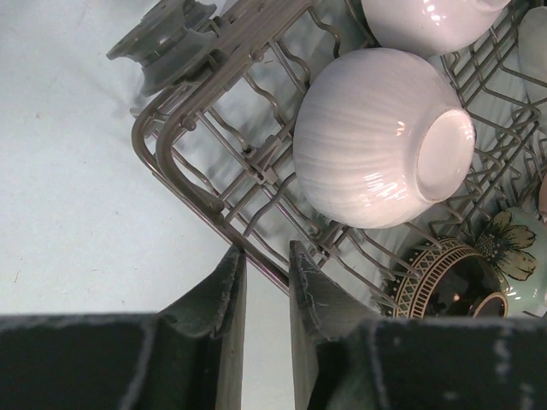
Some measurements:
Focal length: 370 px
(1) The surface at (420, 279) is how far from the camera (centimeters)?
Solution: 32
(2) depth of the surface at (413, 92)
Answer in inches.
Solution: 8
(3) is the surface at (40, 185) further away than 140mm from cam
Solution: Yep
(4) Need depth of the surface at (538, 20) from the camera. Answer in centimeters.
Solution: 27
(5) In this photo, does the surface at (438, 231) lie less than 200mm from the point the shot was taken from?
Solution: Nope
